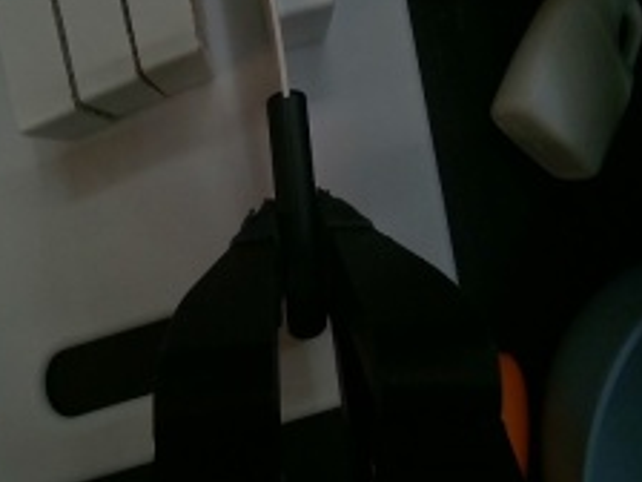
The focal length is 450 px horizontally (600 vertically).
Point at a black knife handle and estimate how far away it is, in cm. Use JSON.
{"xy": [285, 159], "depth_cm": 12.4}
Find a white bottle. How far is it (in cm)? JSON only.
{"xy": [580, 58], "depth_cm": 16.9}
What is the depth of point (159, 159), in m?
0.194
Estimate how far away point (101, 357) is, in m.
0.192
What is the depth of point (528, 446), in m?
0.171
